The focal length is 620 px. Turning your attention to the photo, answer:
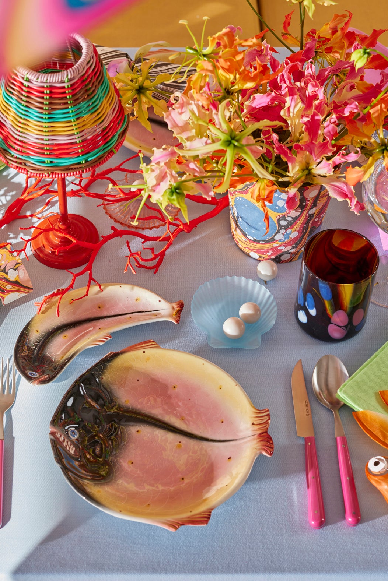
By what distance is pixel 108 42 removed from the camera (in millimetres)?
1739

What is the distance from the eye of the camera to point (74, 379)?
2.61 ft

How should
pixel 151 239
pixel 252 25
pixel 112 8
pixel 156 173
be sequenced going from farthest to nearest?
pixel 252 25
pixel 151 239
pixel 112 8
pixel 156 173

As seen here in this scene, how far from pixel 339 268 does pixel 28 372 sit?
0.42 m

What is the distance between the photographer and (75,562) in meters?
0.67

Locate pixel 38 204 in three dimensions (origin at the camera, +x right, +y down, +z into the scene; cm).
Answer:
(-25, -14, 98)

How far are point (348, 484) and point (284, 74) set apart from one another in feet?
1.50

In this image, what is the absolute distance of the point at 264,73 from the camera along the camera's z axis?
0.68 metres

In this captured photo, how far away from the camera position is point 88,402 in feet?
2.44

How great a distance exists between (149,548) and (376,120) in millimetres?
515

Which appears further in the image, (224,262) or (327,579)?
(224,262)

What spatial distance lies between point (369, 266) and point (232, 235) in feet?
0.78

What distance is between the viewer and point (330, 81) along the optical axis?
2.47 ft

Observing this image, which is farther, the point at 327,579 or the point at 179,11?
the point at 179,11

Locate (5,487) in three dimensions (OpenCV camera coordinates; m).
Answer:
(-0.21, 0.22, 0.71)

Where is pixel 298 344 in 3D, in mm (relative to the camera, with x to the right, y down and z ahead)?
(140, 72, 834)

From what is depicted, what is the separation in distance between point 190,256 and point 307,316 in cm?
21

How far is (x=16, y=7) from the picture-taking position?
59 cm

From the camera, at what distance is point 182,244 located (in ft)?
3.11

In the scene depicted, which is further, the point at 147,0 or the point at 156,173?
the point at 147,0

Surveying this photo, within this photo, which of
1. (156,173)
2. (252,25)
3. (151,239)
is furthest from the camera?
(252,25)

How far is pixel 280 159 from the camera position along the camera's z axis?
0.73 meters

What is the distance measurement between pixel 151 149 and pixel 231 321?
1.17 feet
